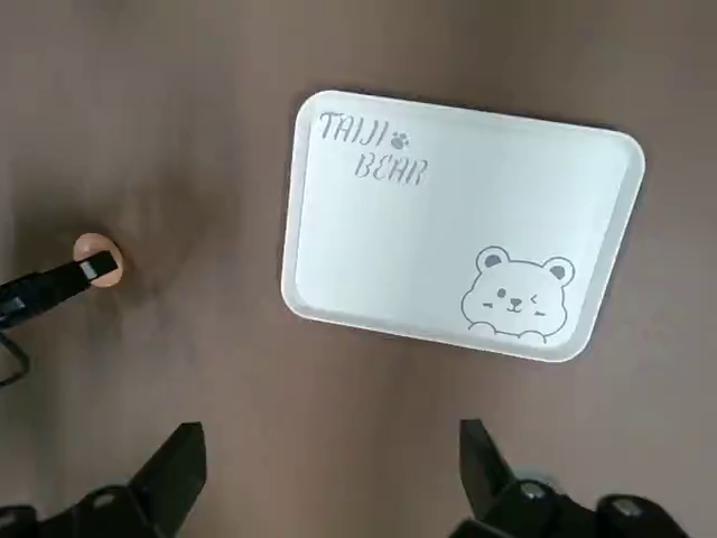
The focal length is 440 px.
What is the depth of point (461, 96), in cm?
38.3
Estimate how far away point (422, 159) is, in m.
0.400
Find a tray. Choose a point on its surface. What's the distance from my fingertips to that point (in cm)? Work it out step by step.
Where the fingertips would meet: pixel (336, 423), depth ≈ 15.6 cm
Tray: pixel (456, 226), depth ≈ 41.3 cm
Ahead = object depth − fingertip depth = 41.3 − 15.6 = 25.7 cm
Right of the fingertips ≈ 10.0 cm
Down from the fingertips ≈ -9.7 cm
Total distance = √(ahead² + right² + down²) = √(25.7² + 10.0² + (-9.7)²) = 29.2 cm
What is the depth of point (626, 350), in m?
0.426
